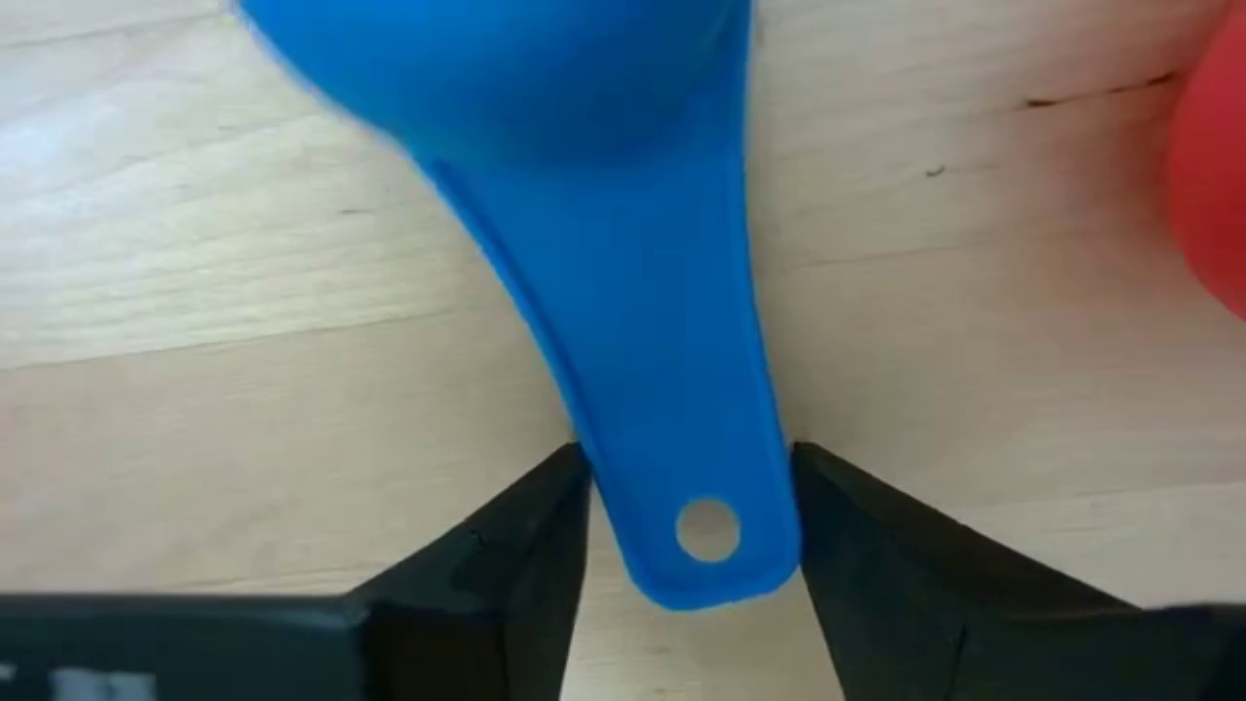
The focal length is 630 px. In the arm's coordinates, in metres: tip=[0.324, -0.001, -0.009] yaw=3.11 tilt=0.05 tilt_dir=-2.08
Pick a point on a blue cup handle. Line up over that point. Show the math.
Blue cup handle: pixel (672, 390)
Going straight down, the gripper lands at: (687, 466)
Offset right in the image ≈ -0.004 m
Offset up in the image ≈ 0.016 m
Image right, in the arm's axes = (cos(yaw), sin(yaw)) = (cos(3.11), sin(3.11)) = (-1.000, 0.032)
Image up, in the arm's axes = (-sin(yaw), cos(yaw)) = (-0.032, -1.000)
Move = offset right × image right + offset up × image up = -0.004 × (-1.000, 0.032) + 0.016 × (-0.032, -1.000) = (0.003, -0.016) m
Target = tip + move = (0.324, -0.001) + (0.003, -0.016) = (0.327, -0.017) m
Distance to move = √(0.003² + (-0.016)²) = 0.016 m
Already lined up (within 0.02 m)? 0.016 < 0.02, so yes
